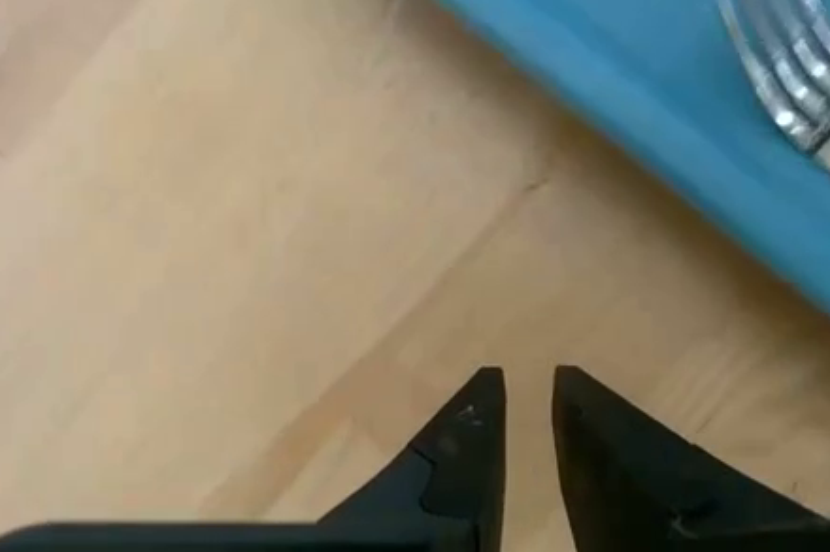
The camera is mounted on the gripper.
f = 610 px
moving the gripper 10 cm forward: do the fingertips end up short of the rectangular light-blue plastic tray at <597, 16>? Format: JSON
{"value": false}

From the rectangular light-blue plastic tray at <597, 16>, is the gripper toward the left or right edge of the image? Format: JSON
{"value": "left"}

